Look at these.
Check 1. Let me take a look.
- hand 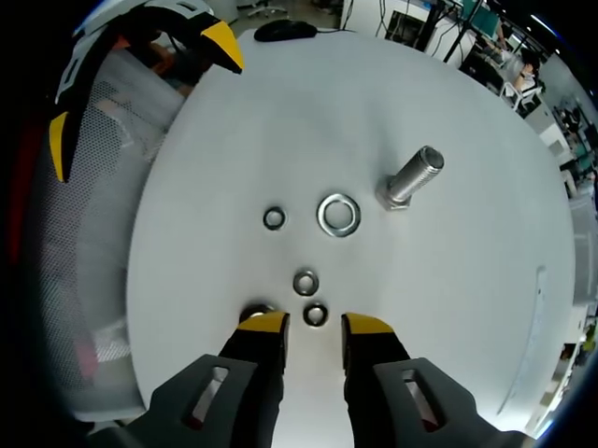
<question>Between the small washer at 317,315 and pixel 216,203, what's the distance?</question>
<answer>12.1 cm</answer>
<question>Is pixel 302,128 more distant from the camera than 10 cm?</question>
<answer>yes</answer>
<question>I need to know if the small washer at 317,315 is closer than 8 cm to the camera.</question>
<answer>no</answer>
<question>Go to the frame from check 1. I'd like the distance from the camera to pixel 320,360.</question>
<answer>12.8 cm</answer>
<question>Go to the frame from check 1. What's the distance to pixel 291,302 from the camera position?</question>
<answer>13.8 cm</answer>
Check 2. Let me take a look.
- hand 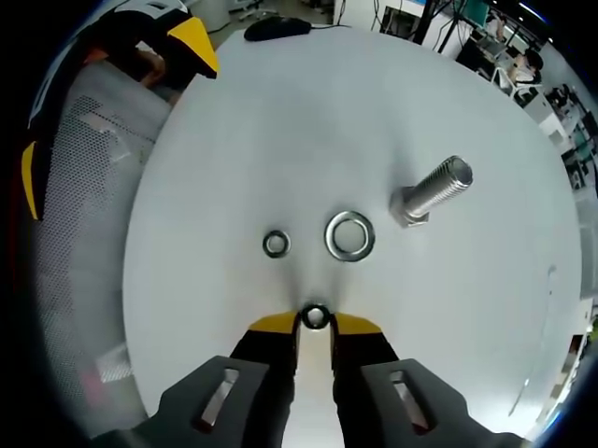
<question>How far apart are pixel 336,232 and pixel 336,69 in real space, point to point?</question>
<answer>19.5 cm</answer>
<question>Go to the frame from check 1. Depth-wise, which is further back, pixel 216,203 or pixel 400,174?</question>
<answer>pixel 216,203</answer>
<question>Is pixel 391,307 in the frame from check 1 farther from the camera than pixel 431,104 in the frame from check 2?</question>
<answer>no</answer>
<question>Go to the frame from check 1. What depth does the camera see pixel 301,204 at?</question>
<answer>15.5 cm</answer>
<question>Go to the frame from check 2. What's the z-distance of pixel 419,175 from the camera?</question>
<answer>14.3 cm</answer>
